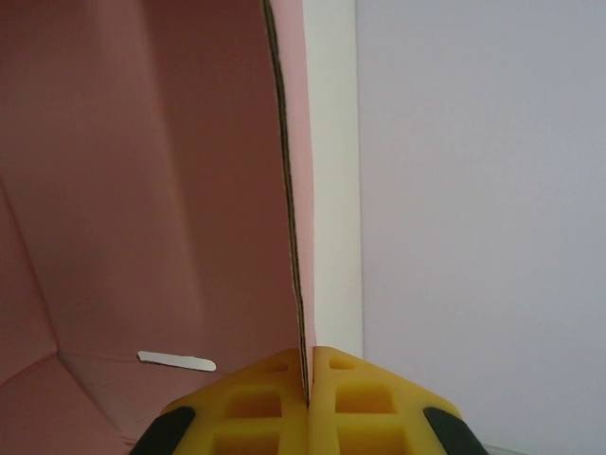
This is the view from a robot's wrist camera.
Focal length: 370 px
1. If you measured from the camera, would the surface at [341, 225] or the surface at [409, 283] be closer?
The surface at [341, 225]
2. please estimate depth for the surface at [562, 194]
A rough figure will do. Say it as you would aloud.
Eighteen inches
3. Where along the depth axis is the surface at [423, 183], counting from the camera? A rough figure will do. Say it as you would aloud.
Twenty-one inches
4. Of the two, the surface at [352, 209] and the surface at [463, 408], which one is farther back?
The surface at [463, 408]
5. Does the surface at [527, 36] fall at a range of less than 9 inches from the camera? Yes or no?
No
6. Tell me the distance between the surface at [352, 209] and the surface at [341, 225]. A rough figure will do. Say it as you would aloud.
Two inches
